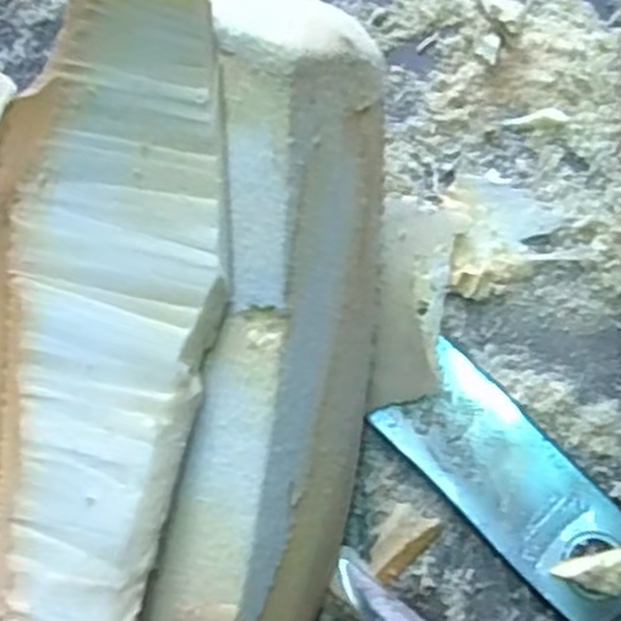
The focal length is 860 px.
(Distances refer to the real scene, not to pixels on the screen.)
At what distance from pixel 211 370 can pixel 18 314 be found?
0.312 ft

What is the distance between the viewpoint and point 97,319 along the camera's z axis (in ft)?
1.39

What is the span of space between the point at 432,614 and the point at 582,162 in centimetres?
32.2

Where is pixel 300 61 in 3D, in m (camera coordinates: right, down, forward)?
(-0.004, -0.122, 0.424)

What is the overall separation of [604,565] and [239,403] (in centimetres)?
24.6

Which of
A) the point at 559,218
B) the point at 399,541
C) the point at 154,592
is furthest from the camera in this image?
the point at 559,218

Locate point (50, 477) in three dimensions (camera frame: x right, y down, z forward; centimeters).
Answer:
(-11.6, 7.5, 40.8)

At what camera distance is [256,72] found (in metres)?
0.42

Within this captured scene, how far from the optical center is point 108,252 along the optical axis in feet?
1.41

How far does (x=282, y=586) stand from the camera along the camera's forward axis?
438 mm

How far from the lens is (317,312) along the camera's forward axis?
44.9cm

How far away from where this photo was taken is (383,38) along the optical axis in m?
0.64

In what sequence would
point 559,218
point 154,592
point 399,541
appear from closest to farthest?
point 154,592, point 399,541, point 559,218

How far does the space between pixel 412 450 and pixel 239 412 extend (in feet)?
0.52

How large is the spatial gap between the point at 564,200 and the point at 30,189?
1.138ft

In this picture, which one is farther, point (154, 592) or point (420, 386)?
point (420, 386)

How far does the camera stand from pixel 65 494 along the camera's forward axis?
15.92 inches

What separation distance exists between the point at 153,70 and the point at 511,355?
288 millimetres

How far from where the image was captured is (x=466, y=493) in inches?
21.00

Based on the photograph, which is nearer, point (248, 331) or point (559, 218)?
point (248, 331)

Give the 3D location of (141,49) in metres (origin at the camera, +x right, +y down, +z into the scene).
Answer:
(-0.079, -0.125, 0.421)

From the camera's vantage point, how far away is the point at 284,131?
425 millimetres

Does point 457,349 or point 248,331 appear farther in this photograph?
point 457,349
